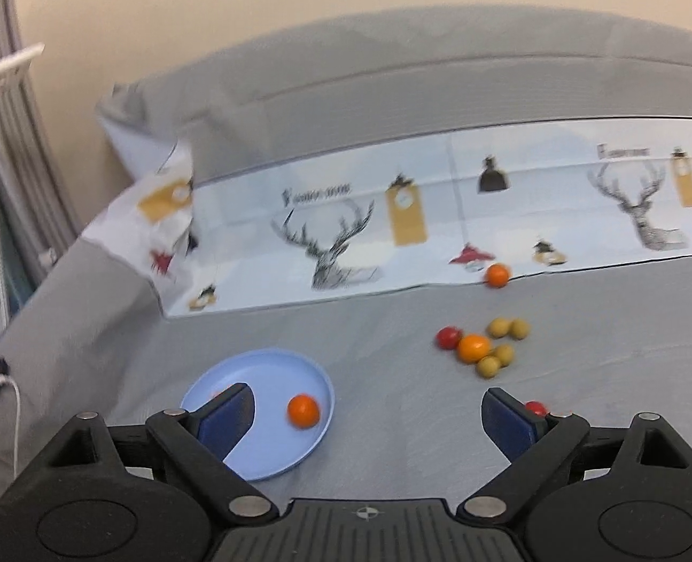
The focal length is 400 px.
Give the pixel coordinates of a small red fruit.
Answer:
(534,408)

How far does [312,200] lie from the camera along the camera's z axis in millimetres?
727

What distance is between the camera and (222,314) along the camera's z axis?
0.654 metres

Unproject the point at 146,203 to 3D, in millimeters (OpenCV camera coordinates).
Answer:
(-372, -146, 669)

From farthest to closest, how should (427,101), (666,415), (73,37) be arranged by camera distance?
(73,37)
(427,101)
(666,415)

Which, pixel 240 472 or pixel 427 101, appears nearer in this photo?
pixel 240 472

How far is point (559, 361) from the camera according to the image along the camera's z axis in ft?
1.432

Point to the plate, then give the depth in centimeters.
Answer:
(265, 451), 41.1 centimeters

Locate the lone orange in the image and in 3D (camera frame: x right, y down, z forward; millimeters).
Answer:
[496,275], at (225, -9, 570)

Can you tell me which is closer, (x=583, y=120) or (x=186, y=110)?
(x=583, y=120)

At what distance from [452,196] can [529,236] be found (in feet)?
0.512

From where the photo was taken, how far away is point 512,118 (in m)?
0.634

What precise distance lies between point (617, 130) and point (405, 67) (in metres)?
0.428

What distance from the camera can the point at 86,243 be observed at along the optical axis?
0.572 meters

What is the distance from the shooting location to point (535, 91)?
612 mm

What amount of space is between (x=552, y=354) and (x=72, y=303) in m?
0.662

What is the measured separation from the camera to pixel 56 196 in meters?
0.917

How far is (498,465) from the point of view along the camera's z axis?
346 millimetres

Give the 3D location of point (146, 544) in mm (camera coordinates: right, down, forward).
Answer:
(-30, 38, 43)

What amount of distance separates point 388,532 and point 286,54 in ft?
2.462
